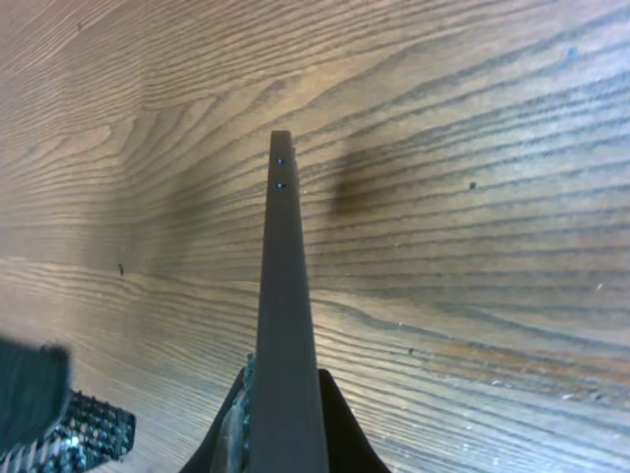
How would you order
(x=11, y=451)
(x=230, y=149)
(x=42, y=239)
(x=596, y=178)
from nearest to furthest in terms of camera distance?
(x=11, y=451)
(x=596, y=178)
(x=230, y=149)
(x=42, y=239)

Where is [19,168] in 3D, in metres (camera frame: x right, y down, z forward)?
(-0.329, -0.075, 0.458)

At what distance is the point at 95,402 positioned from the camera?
0.178 metres

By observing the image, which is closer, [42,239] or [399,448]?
[399,448]

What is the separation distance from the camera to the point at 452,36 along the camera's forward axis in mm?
186

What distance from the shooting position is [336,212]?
0.226 metres

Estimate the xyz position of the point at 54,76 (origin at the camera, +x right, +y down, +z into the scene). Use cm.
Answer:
(-25.0, -15.3, 39.6)

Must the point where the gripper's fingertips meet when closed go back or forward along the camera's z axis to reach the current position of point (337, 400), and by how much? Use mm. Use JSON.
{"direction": "back", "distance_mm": 17}

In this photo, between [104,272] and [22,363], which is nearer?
[22,363]

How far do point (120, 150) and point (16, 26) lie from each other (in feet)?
0.794

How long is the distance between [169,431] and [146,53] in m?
0.289

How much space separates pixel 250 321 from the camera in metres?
0.268

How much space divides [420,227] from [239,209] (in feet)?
0.386

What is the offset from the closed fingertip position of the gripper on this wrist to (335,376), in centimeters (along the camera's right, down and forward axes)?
(1.5, 4.2, 13.9)

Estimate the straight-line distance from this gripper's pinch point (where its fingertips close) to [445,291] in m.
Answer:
0.120

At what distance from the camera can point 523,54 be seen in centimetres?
17.1

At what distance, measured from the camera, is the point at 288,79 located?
238mm

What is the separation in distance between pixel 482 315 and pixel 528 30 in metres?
0.118

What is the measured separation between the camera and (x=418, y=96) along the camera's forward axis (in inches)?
7.75

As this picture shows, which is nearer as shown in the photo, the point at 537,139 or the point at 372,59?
the point at 537,139

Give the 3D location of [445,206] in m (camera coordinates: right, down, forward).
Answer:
(0.058, -0.013, 0.193)

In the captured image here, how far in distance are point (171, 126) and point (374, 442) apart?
0.791 ft

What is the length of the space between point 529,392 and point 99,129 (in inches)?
14.22

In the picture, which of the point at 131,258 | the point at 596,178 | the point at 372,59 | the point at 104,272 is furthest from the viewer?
the point at 104,272

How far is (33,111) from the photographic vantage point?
0.428 meters

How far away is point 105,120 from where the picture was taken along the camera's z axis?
348 mm

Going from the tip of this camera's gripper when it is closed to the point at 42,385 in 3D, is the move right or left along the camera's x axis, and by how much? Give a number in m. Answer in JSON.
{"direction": "left", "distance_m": 0.057}
